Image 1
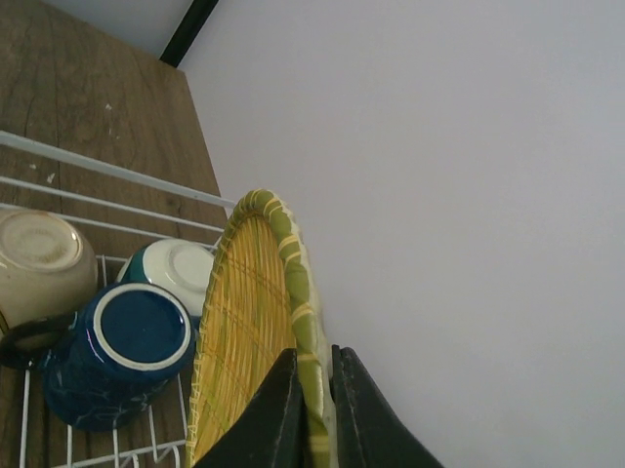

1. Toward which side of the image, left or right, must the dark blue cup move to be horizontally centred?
right
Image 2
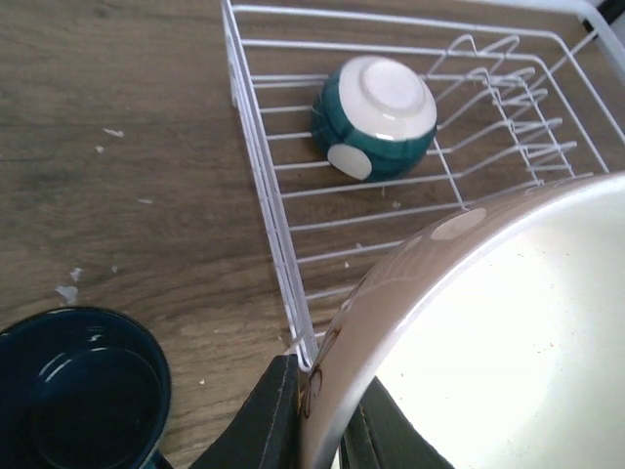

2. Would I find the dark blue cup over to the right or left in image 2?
left
